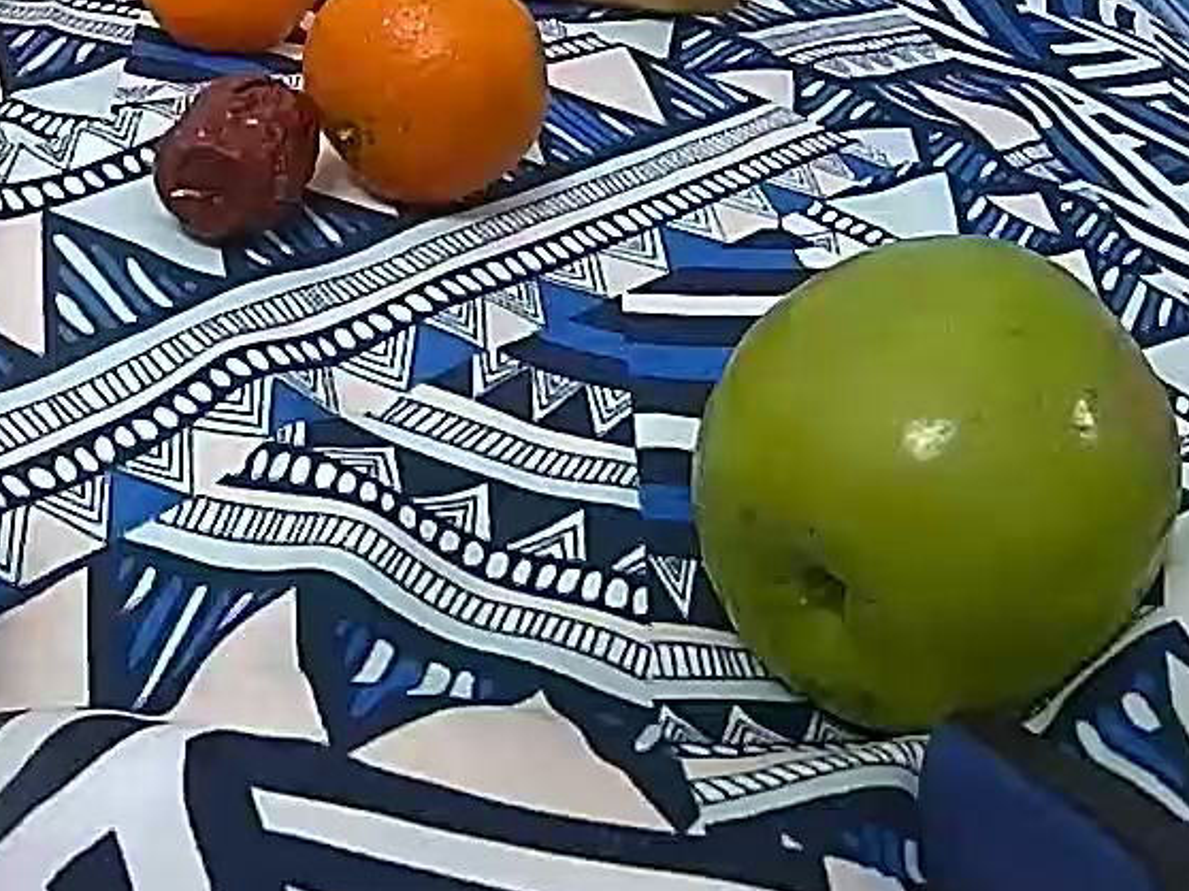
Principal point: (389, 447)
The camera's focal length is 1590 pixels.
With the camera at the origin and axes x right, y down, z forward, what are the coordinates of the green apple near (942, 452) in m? (0.057, 0.012, 0.160)
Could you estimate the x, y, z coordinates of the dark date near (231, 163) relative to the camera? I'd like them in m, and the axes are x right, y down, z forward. (-0.025, -0.027, 0.238)
